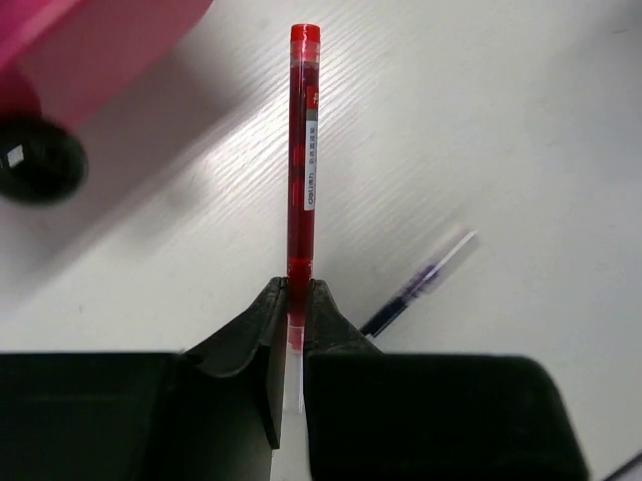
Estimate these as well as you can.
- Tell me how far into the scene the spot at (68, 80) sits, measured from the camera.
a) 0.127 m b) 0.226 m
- a
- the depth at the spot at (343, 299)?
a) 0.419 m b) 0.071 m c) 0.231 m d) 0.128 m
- c
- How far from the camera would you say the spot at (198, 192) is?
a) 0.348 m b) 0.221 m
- b
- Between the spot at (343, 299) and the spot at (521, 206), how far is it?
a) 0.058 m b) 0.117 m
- b
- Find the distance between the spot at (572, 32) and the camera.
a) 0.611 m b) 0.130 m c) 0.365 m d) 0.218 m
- d
